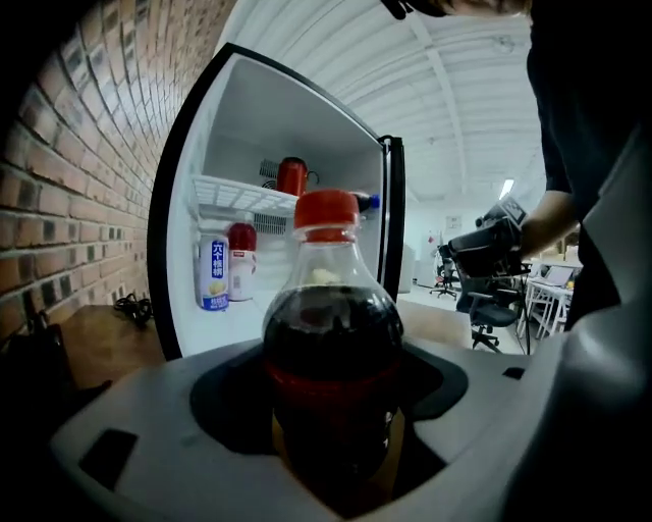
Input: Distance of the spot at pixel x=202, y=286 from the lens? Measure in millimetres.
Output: 200 mm
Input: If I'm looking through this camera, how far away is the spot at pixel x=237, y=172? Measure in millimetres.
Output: 297 mm
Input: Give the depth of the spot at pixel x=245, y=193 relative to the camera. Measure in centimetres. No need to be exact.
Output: 21 cm
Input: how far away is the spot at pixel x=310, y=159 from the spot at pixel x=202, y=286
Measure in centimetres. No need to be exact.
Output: 41 cm
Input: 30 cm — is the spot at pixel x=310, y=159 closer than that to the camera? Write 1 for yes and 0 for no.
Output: 0
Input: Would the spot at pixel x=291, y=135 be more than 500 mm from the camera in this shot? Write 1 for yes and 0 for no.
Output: 0
